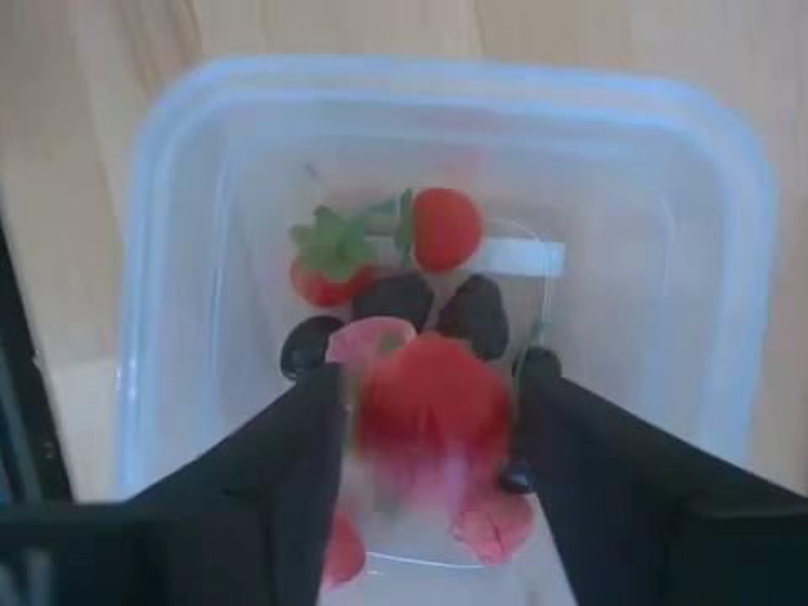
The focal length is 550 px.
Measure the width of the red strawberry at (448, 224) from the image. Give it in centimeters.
Just about 2.1 cm.
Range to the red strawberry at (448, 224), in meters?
Roughly 0.162 m.
